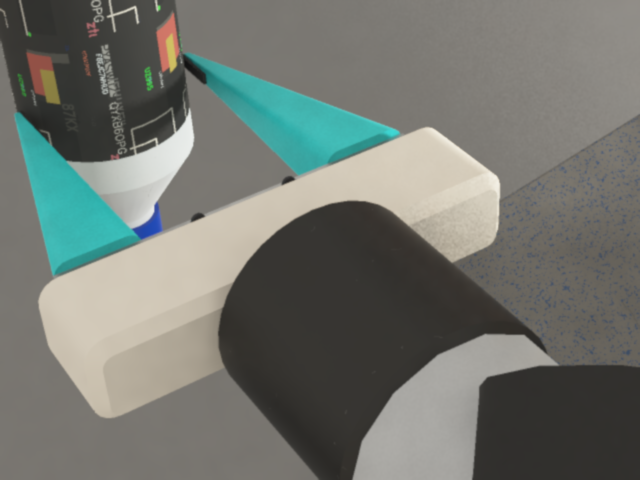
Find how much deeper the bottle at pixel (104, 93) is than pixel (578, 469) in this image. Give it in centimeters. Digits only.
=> 19.8
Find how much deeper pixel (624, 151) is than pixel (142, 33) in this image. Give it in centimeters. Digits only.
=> 33.2
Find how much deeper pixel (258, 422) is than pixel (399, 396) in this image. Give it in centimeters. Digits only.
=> 139.5
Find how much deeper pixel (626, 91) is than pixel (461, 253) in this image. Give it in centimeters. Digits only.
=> 138.6
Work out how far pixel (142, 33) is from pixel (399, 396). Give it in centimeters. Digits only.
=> 20.3
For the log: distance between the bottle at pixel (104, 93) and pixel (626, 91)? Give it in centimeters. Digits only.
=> 143.5
